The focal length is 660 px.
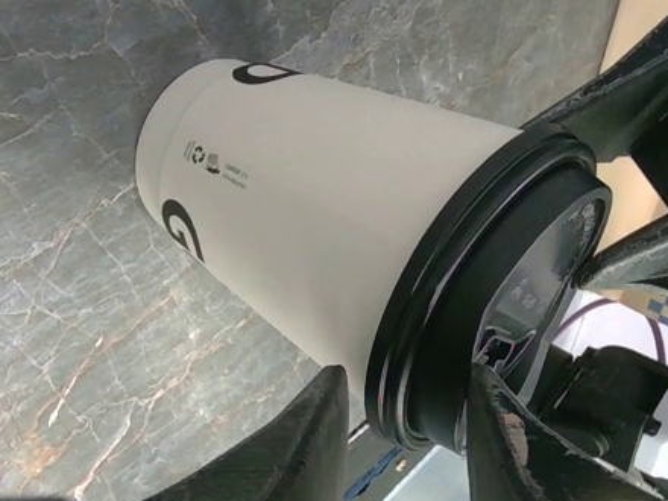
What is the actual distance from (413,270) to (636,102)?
12.7 cm

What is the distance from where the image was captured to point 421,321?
136 mm

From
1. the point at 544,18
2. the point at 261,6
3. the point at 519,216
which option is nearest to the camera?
the point at 519,216

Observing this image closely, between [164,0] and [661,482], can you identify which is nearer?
[164,0]

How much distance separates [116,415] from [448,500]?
0.519m

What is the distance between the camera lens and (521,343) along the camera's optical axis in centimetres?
16.6

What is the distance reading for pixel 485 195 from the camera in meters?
0.135

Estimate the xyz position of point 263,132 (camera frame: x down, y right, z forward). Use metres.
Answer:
(-0.029, -0.017, 0.171)

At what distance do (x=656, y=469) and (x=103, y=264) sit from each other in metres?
0.415

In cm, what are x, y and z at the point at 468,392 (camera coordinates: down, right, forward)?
(2.8, 2.7, 12.8)

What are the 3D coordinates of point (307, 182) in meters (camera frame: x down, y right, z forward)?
(-0.016, -0.006, 0.157)

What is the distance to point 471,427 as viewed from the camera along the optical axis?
0.387 feet

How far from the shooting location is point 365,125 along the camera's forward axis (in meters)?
0.161

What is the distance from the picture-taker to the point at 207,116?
18.4cm

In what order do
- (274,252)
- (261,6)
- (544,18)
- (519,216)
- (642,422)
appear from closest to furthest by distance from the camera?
(519,216), (274,252), (261,6), (544,18), (642,422)

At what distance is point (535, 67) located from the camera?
1.277 feet

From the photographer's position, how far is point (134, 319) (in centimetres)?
23.0

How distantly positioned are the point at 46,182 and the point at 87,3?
0.047 metres

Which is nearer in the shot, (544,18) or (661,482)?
(544,18)

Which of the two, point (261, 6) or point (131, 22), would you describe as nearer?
point (131, 22)

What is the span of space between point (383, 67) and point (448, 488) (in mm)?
504

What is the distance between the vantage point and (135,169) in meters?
0.204

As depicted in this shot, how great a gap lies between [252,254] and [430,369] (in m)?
0.056
